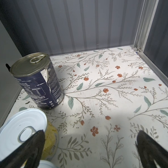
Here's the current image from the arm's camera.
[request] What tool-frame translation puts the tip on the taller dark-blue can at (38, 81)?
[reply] left by 95 mm, up by 9 mm and forward by 97 mm
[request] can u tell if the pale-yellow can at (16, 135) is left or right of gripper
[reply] left
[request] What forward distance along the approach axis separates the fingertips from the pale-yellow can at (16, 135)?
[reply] approximately 32 mm
